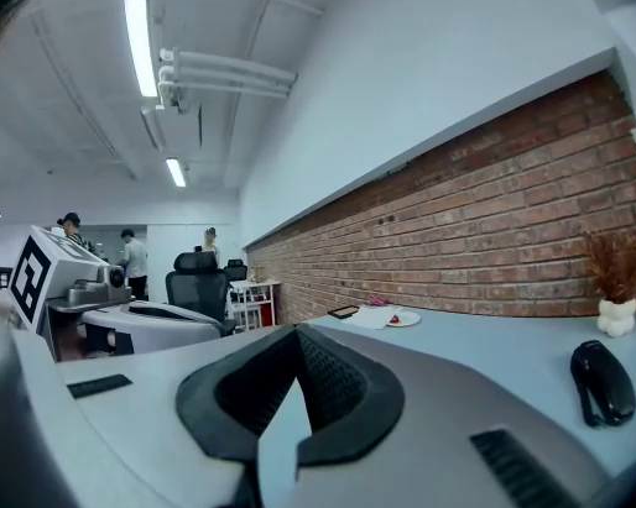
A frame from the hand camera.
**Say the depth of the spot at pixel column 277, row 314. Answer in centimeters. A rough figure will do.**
Its depth is about 269 centimeters.

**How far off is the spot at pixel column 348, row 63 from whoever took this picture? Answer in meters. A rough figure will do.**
Maybe 0.82 meters.

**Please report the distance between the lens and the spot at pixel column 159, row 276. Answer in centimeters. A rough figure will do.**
Estimated at 371 centimeters.

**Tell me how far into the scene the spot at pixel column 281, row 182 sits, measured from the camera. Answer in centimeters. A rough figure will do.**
189 centimeters, roughly.

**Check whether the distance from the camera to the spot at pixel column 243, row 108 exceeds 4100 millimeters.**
nope

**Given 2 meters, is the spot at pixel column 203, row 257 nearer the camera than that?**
yep

